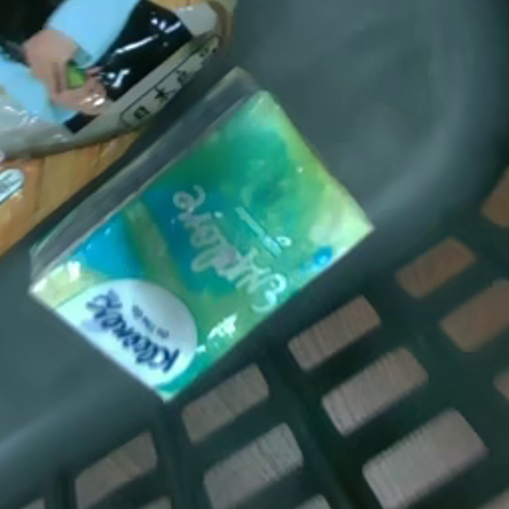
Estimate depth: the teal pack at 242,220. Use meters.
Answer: 0.157 m
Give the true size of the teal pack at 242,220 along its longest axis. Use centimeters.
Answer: 7.1 cm
